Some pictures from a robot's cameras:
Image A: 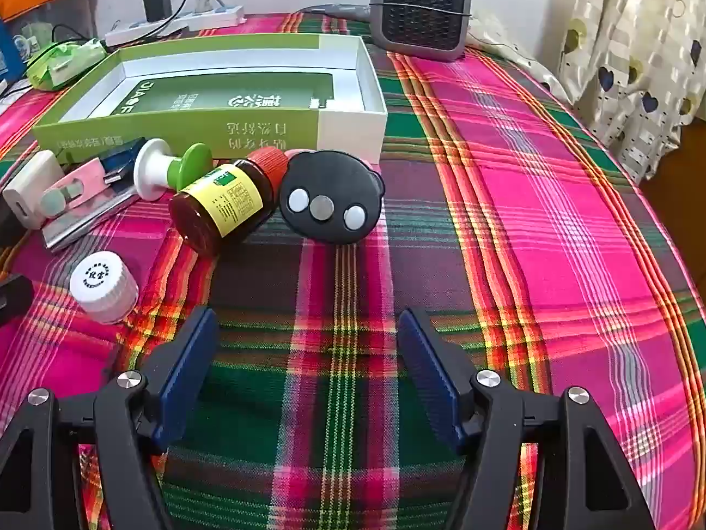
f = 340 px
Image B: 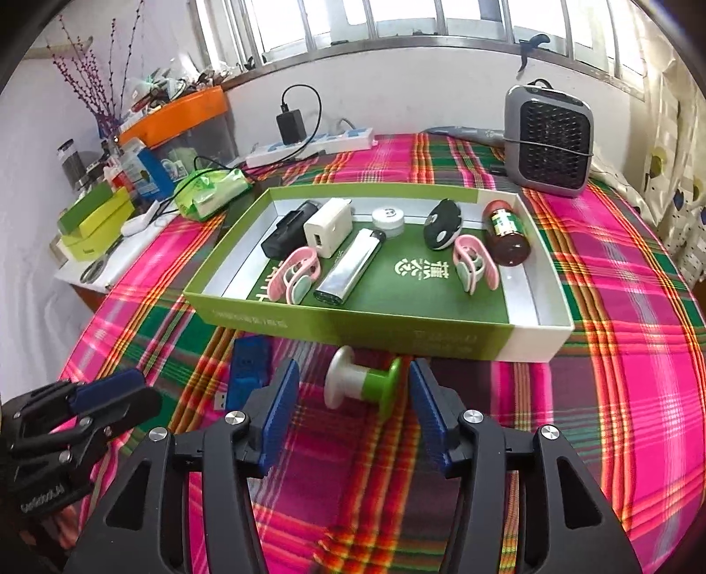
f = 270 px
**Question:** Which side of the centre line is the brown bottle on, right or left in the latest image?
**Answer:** Right

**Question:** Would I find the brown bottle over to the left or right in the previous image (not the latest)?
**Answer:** Left

